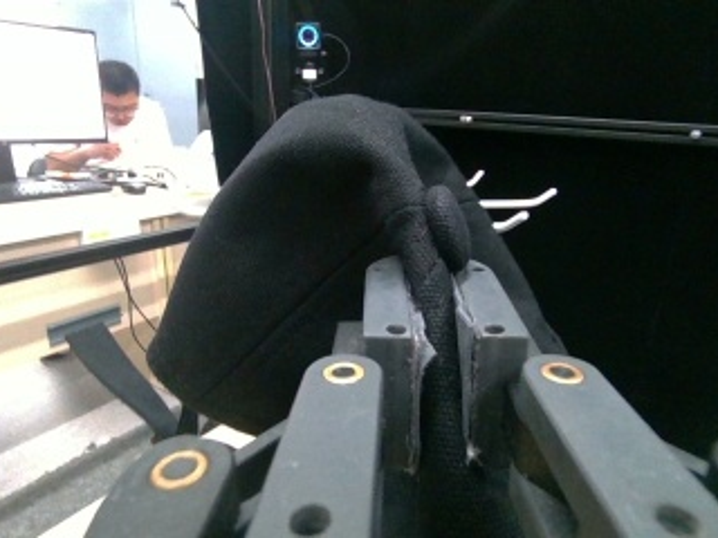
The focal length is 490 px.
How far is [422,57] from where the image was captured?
1232 mm

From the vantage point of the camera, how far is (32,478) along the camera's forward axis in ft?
4.707

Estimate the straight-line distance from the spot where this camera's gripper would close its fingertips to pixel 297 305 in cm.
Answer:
4.8

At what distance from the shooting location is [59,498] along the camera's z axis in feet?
4.419

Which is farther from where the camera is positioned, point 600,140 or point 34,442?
point 34,442

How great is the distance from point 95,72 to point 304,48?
0.767 m

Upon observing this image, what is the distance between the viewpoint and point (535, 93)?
43.70 inches

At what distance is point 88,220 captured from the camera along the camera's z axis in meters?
1.464

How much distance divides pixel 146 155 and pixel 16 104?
500 mm

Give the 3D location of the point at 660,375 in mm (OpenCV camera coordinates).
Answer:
(703, 248, 1104)

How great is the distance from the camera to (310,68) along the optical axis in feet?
4.586

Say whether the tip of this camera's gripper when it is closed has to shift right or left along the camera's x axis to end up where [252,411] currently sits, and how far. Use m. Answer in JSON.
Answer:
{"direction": "left", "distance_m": 0.049}

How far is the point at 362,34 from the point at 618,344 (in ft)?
3.367

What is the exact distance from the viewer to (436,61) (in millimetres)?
1216

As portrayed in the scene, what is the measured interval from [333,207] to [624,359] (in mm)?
1214

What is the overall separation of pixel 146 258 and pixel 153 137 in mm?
641

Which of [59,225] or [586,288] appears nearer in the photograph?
[586,288]

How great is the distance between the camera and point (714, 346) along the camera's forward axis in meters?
1.037

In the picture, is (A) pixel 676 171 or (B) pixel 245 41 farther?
(B) pixel 245 41

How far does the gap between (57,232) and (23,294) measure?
19.5cm

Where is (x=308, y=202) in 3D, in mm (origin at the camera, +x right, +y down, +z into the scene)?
(-14, -19, 138)

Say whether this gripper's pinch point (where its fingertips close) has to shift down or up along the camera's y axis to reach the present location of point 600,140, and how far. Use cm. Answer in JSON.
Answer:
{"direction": "up", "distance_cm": 29.5}

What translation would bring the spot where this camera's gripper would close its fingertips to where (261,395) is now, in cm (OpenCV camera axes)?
(-4.6, 3.5, 5.0)

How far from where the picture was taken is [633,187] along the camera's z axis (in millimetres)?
1049

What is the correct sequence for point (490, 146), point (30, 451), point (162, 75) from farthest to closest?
point (162, 75) → point (30, 451) → point (490, 146)

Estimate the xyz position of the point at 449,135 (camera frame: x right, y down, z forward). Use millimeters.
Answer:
(235, -344, 1248)

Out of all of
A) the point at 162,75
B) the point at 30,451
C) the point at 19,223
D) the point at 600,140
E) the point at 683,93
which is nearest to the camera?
the point at 683,93
